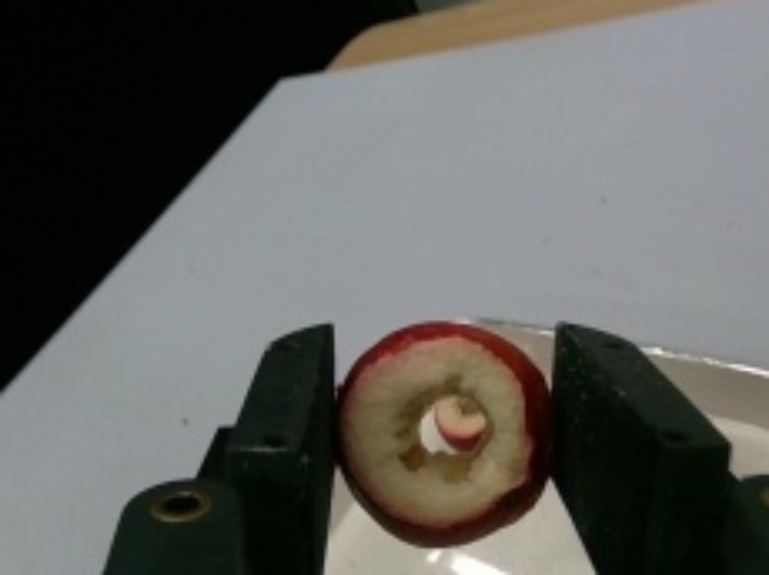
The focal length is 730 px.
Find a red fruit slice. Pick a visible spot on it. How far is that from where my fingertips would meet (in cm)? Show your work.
Where the fingertips would meet: at (440, 379), depth ≈ 11.2 cm
Red fruit slice: at (396, 479), depth ≈ 8.2 cm
Forward = object depth − fingertip depth = 8.2 − 11.2 = -3.0 cm
Right of the fingertips ≈ -0.7 cm
Down from the fingertips ≈ 0.9 cm
Straight-line distance = √(forward² + right² + down²) = √((-3.0)² + (-0.7)² + 0.9²) = 3.2 cm
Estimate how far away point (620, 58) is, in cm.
35.6
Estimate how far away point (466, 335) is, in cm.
8.3
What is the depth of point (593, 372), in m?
0.082
